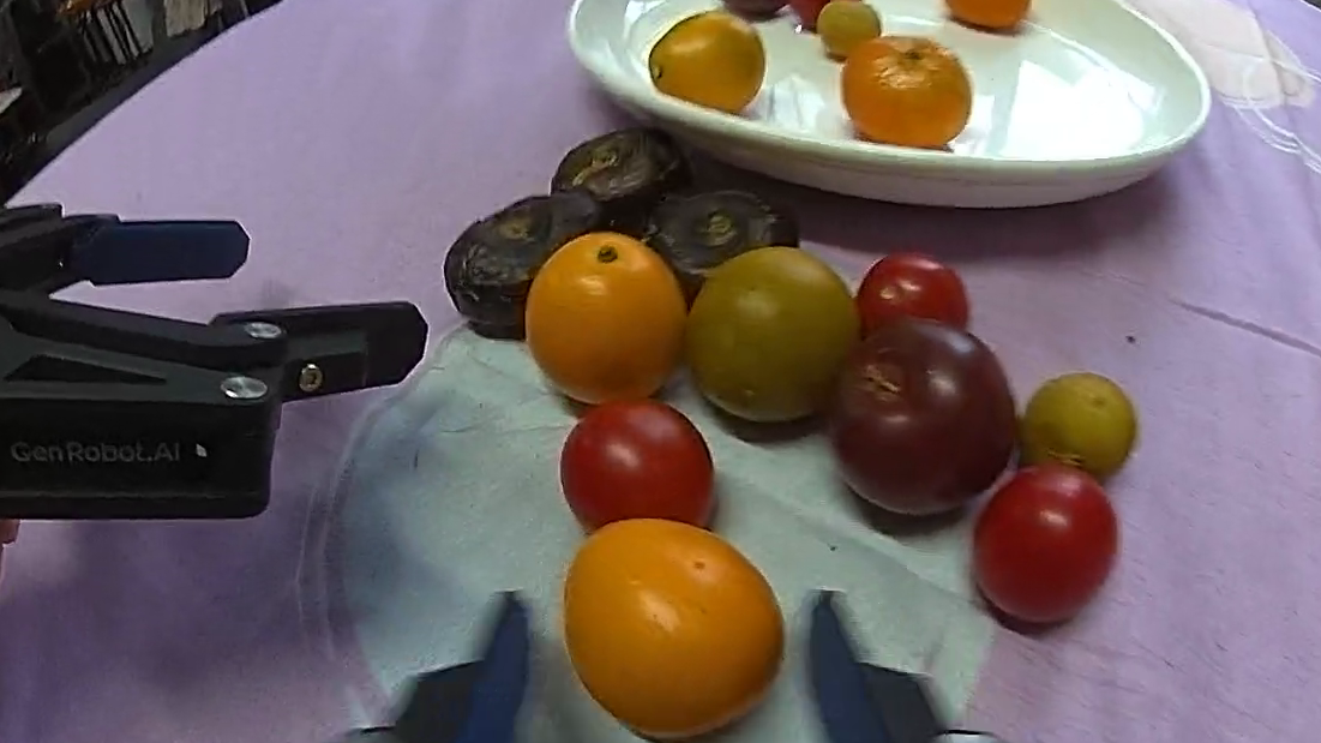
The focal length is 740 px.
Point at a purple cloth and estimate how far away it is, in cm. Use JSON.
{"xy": [1230, 264], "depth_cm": 19.1}
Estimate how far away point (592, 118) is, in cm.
26.3
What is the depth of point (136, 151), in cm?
31.7
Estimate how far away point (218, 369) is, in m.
0.103
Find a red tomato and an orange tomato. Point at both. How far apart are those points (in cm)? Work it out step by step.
Red tomato: pixel (630, 459), depth ≈ 13.8 cm
Orange tomato: pixel (677, 627), depth ≈ 11.0 cm
Offset across the image ≈ 2.6 cm
Depth offset = 13.8 - 11.0 = 2.8 cm
Total distance = sqrt(offset across the image^2 + depth offset^2) = sqrt(2.6^2 + 2.8^2) = 3.8 cm
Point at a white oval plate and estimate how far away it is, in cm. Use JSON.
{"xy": [1090, 96], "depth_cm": 24.4}
